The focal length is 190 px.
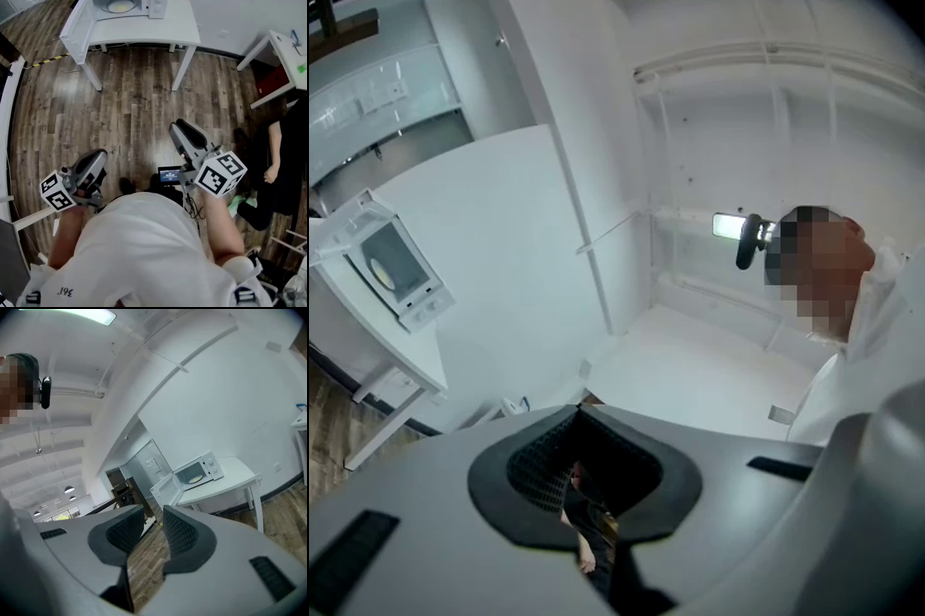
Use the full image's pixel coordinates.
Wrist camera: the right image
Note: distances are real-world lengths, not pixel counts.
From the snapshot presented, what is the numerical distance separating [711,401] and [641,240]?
1903 mm

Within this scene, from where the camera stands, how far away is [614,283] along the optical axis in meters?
2.044

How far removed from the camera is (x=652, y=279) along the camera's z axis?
8.706 ft

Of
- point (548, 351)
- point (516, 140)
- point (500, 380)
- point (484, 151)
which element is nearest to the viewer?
point (484, 151)

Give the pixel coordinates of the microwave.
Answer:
(393,268)

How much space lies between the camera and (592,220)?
60.67 inches

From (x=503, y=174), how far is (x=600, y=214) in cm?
88.0

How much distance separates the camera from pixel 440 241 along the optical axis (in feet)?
2.493

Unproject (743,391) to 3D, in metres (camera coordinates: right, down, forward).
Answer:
(1.387, 0.876, 1.868)

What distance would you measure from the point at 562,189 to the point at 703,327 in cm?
230.5

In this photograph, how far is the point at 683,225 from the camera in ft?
6.896

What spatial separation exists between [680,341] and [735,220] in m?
1.499

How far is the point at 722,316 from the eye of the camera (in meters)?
2.357

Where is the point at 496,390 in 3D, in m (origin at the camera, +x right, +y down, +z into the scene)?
(-1.011, 0.715, 1.354)

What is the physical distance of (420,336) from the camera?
612 mm

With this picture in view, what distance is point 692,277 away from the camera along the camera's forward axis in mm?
2487

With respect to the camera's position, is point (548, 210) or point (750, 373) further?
point (750, 373)
